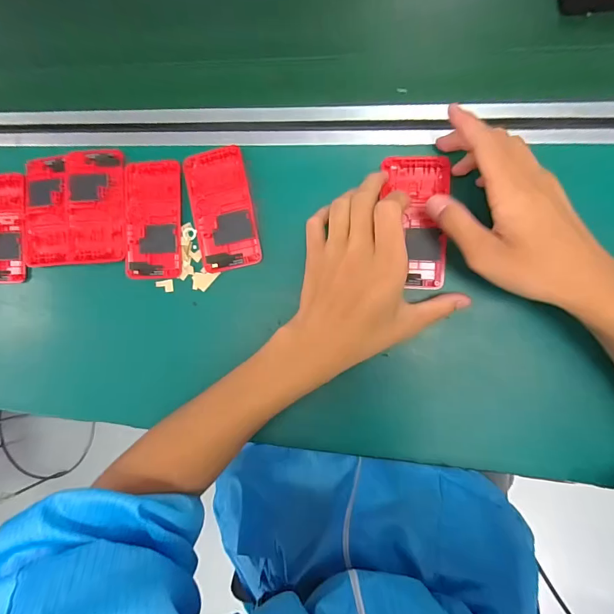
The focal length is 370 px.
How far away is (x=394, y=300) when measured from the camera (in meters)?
0.307

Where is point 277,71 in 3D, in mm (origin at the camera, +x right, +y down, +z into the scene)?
(-85, -681, 1062)

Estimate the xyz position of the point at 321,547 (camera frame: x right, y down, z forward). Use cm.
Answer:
(1.4, 24.5, 38.9)

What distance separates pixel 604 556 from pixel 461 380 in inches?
20.25

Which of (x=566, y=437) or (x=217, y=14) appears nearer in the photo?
(x=566, y=437)

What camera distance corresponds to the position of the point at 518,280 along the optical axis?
28.8 cm

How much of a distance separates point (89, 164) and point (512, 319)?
0.453 metres

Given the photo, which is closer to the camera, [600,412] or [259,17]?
[600,412]

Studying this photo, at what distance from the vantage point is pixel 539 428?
356 mm

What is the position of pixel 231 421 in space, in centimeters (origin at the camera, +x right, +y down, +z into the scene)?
(-6.2, 9.2, 30.6)

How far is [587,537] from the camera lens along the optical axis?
64.0 centimetres

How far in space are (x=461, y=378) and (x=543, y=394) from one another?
6.9cm

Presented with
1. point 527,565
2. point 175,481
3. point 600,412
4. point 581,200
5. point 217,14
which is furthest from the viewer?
point 217,14

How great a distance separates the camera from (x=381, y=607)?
259 millimetres

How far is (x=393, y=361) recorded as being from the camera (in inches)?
14.31

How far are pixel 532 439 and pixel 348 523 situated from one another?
0.194 meters

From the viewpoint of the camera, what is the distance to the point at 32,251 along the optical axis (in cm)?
40.9

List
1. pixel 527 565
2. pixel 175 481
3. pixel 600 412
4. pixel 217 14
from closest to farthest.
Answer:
pixel 175 481 → pixel 600 412 → pixel 527 565 → pixel 217 14

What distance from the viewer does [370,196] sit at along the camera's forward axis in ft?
1.026

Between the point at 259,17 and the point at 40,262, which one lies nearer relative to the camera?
the point at 40,262

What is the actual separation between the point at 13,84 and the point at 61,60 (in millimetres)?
232

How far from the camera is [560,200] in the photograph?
27.1 centimetres

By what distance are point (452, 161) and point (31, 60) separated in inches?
57.81
